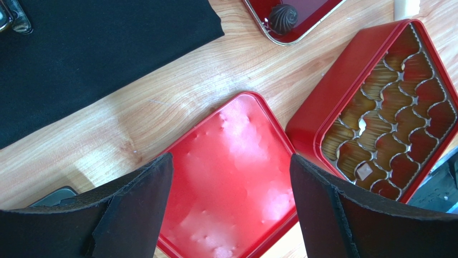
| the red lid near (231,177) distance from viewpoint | 0.270 metres |
